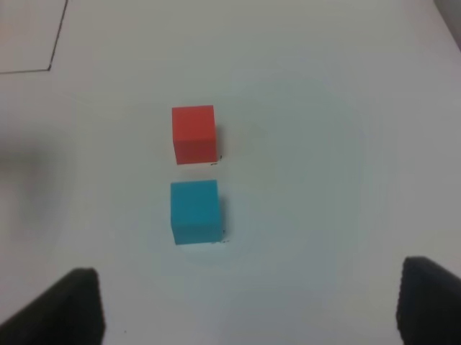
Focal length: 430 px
tool tip to the red block at pixel <194, 132>: 0.294 metres
measured depth of the blue block at pixel <196, 212>: 0.357 metres
the blue block at pixel <196, 212> side relative to gripper (left/right): left
